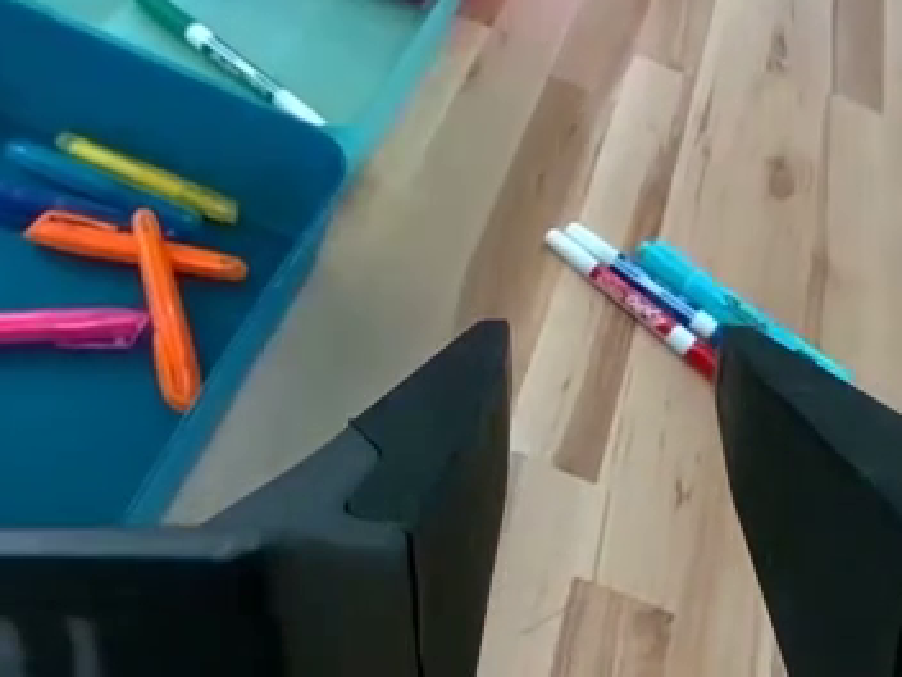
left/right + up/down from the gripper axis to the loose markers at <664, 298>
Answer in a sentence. Go 4 cm to the right and 12 cm down.
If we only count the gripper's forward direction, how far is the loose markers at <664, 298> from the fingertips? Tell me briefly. Roughly 28 cm.
